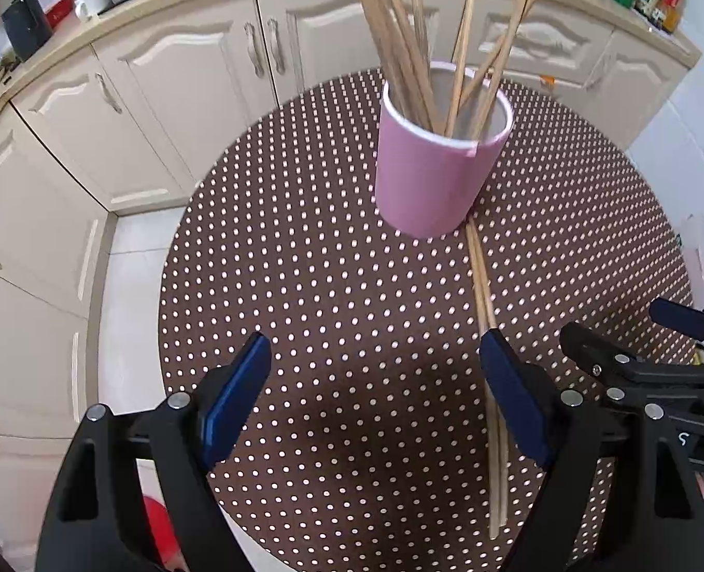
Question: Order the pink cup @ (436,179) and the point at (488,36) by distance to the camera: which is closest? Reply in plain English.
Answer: Pretty sure it's the pink cup @ (436,179).

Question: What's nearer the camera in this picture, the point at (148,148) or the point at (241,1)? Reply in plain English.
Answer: The point at (241,1), I think.

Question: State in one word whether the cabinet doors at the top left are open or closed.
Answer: Closed

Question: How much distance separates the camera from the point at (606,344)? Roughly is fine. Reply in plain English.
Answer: Its depth is about 11 centimetres.

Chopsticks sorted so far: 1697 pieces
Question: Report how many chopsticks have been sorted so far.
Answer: So far, 1697 chopsticks have been sorted.

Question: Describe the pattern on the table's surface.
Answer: Small white dots on brown

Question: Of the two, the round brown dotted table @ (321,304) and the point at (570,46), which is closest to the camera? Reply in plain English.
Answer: That would be the round brown dotted table @ (321,304).

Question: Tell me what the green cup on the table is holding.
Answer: The cup on the table is pink, not green, and it holds wooden chopsticks.

